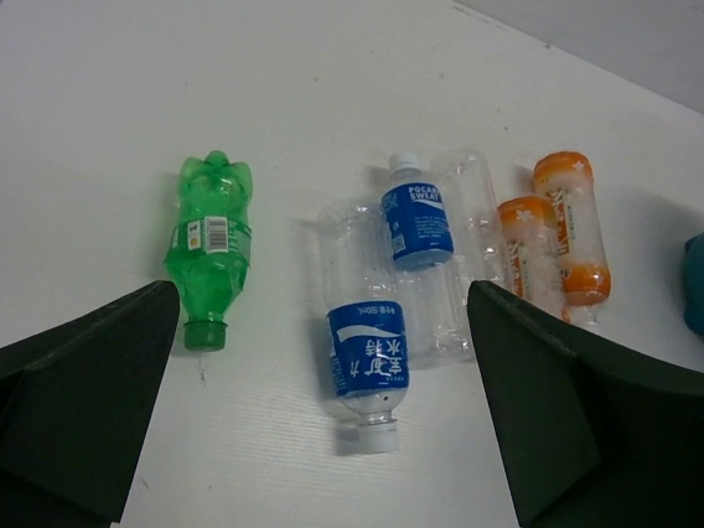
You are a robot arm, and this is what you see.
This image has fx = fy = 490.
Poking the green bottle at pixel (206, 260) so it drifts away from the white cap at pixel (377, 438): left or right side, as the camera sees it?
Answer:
Right.
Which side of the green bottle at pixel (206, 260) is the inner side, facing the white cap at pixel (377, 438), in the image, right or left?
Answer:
Right.
